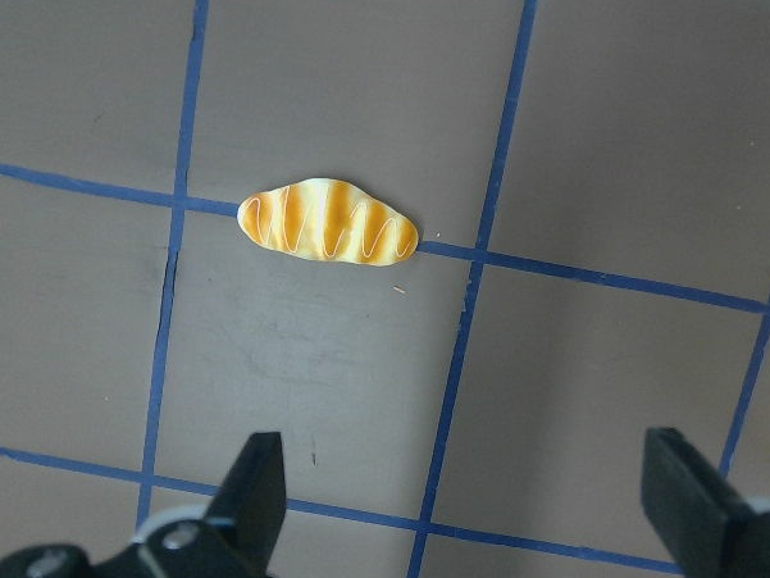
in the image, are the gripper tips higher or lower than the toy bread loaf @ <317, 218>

lower

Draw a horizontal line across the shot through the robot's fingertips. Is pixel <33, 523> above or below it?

below

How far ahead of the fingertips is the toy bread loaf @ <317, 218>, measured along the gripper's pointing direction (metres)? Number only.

0.286

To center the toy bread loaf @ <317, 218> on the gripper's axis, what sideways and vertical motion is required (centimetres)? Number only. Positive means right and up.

[-9.3, 3.9]

